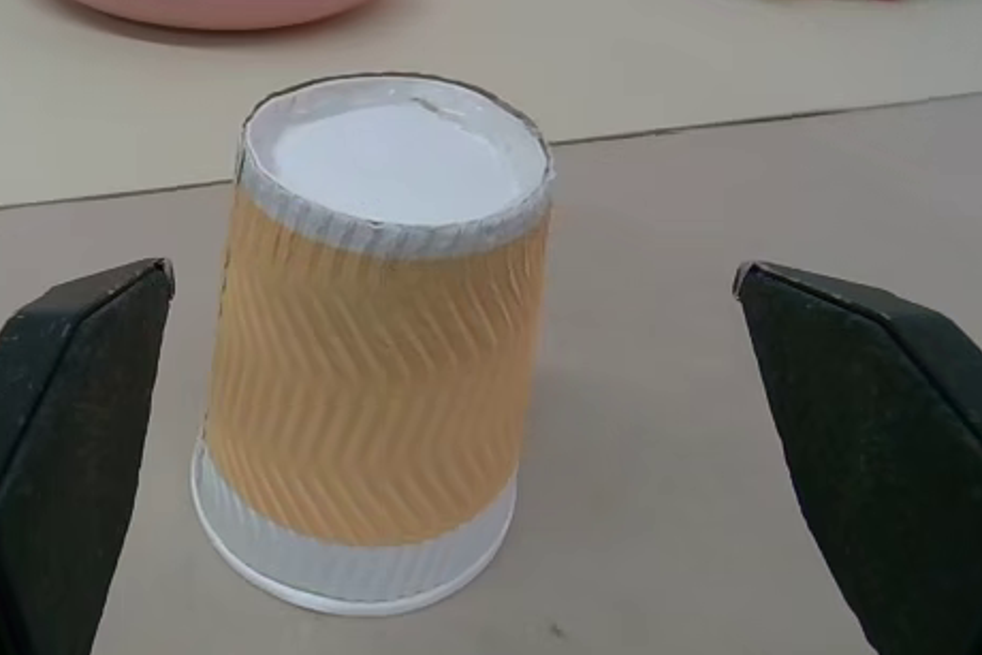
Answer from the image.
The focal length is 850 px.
To pick up the lone cup, how wide is it across (cm)?
6.3cm

Okay, and how long is the lone cup (cm)?
10.4cm

What's the z-distance of the lone cup from the camera (cm)?
14.2cm

